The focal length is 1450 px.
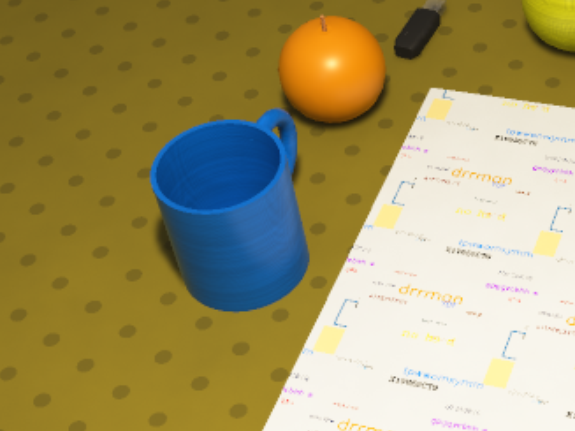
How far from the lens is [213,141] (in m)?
0.807

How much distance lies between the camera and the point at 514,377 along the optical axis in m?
0.737

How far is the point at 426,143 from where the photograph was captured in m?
0.873

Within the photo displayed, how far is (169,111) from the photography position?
933 mm

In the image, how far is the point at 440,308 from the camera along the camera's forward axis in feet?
2.554

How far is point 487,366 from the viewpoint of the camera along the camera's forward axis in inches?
29.32

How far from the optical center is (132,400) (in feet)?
2.529
